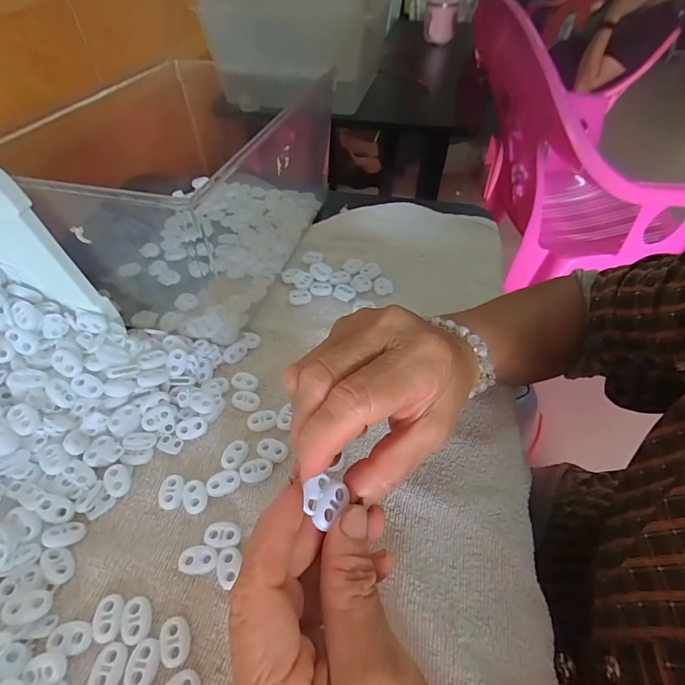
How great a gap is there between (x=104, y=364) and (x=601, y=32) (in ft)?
6.930

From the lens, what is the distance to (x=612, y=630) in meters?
0.241

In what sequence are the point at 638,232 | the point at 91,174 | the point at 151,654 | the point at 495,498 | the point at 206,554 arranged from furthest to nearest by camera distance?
the point at 638,232, the point at 91,174, the point at 495,498, the point at 206,554, the point at 151,654

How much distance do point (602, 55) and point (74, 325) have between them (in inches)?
80.23

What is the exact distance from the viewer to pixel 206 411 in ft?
0.979

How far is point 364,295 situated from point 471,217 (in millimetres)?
199

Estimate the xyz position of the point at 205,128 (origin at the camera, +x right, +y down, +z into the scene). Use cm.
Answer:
(-17.6, -27.4, 51.1)

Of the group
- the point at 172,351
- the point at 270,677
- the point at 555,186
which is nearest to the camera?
the point at 270,677

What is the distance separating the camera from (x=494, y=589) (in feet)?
0.766

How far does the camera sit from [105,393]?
0.288 meters

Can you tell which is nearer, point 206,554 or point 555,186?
point 206,554

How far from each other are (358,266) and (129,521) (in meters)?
0.298

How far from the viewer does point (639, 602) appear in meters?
0.231

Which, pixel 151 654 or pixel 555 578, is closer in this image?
pixel 151 654

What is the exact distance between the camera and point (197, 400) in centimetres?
30.3

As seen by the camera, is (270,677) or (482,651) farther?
(482,651)

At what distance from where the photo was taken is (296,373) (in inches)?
7.39

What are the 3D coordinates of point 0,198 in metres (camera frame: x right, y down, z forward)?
(-0.209, -0.088, 0.243)

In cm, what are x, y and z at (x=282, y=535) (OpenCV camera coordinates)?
(-2.2, 7.2, 14.9)

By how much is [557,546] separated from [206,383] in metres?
0.348

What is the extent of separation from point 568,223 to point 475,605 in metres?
1.301

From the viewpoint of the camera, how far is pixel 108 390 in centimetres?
28.9

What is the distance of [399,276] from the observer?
417 millimetres
